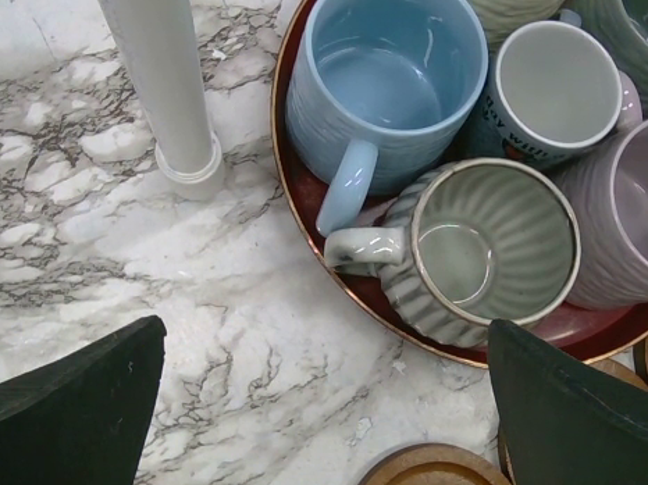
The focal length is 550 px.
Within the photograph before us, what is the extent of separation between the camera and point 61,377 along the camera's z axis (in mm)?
102

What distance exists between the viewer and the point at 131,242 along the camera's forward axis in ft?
1.05

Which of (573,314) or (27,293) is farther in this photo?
(573,314)

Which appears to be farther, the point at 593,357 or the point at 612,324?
the point at 612,324

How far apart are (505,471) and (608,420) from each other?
10.63 inches

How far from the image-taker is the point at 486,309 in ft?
1.03

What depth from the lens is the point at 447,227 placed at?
1.092ft

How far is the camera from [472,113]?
29.0 centimetres

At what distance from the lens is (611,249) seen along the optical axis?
268 millimetres

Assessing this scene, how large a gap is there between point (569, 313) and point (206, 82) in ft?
0.89

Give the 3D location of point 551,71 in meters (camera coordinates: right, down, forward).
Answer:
(0.118, -0.089, 0.280)

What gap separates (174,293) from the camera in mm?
318

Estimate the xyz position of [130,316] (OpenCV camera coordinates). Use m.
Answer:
(-0.110, 0.042, 0.312)

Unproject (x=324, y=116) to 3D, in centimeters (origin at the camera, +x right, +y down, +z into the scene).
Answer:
(0.1, -6.1, 26.8)

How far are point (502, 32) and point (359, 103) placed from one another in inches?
3.66

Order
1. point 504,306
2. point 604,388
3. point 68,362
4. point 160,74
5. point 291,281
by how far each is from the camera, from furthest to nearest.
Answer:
point 291,281 > point 504,306 > point 160,74 > point 68,362 > point 604,388

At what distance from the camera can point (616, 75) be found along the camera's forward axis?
27.2cm

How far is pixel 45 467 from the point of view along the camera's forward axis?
0.09 metres

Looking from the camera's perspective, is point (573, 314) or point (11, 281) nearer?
point (11, 281)

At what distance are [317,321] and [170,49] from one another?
0.19 metres

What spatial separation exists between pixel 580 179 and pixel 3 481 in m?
0.28

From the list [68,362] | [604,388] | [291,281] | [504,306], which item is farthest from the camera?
[291,281]

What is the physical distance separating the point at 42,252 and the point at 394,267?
0.20 m
